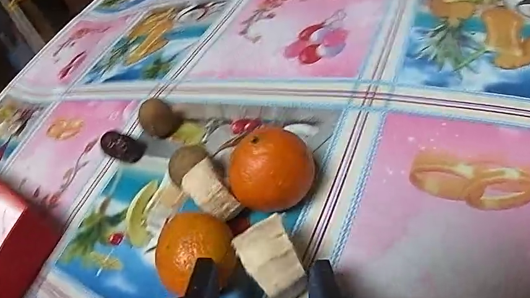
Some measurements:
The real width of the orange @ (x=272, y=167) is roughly 3.2 centimetres.
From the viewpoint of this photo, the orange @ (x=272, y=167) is 13.6 centimetres away.
